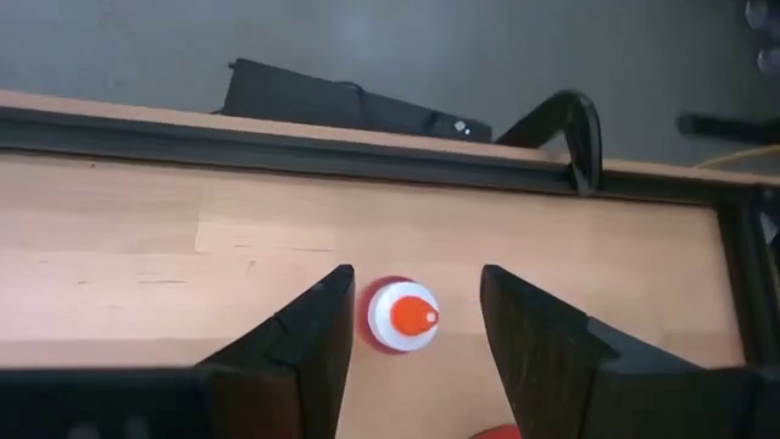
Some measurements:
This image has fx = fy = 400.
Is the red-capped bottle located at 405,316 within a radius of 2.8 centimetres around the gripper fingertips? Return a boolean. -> False
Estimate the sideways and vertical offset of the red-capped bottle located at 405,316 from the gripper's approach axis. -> 0.4 centimetres to the left and 3.4 centimetres down
